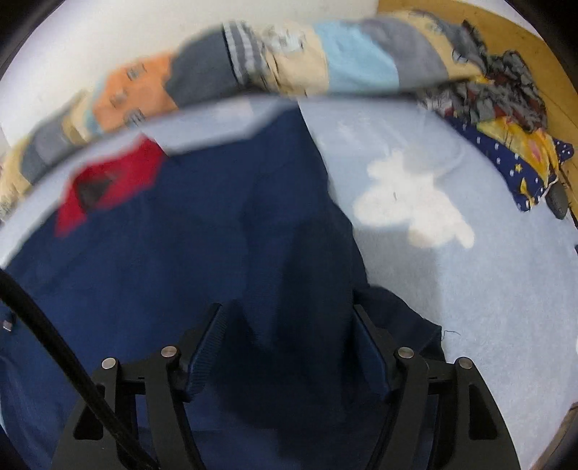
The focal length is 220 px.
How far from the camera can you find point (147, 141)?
0.651 feet

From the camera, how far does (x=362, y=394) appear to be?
0.09 metres

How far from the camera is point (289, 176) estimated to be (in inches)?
5.95

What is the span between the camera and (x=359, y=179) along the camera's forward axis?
182 millimetres

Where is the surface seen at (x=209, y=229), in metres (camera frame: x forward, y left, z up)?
(0.149, 0.055, 0.013)

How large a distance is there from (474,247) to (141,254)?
0.874ft

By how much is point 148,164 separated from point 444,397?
0.29 meters

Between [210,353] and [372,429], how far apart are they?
3.53 inches

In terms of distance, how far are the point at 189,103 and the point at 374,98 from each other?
1.109ft

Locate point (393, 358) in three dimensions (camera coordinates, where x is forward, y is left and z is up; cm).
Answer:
(6.8, -4.0, -4.1)

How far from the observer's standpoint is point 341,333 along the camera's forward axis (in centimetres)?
9.7

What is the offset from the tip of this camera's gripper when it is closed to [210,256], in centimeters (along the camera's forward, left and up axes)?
(0.7, 5.0, 3.1)

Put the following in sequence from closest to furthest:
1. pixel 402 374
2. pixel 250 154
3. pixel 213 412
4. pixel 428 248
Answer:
pixel 402 374 < pixel 213 412 < pixel 428 248 < pixel 250 154

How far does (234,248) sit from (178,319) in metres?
0.06

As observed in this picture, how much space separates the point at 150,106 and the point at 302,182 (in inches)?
14.21

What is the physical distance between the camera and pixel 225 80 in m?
0.28

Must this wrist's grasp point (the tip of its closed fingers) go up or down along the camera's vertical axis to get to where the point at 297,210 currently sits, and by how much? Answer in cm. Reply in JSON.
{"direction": "up", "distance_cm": 6.0}

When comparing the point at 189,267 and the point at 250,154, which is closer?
the point at 189,267

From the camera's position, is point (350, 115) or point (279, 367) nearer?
point (279, 367)

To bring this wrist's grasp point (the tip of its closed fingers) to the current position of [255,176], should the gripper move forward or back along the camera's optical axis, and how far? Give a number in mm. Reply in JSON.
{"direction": "forward", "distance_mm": 39}

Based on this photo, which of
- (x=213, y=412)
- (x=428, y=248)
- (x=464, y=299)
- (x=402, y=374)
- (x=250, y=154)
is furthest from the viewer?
(x=250, y=154)

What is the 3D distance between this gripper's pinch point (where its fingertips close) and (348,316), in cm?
4.0

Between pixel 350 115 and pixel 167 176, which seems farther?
pixel 350 115

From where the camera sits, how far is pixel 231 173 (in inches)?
6.90

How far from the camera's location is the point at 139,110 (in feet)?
0.92

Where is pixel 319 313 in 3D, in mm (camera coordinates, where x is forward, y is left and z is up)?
(101, -16, -31)

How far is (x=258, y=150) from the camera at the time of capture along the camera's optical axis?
0.18 meters
